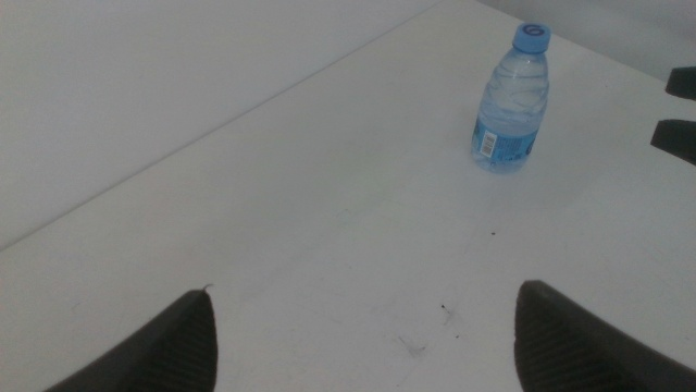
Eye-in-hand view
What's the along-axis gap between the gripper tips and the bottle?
Around 39.0 cm.

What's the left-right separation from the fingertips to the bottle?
Right by 15.9 cm.

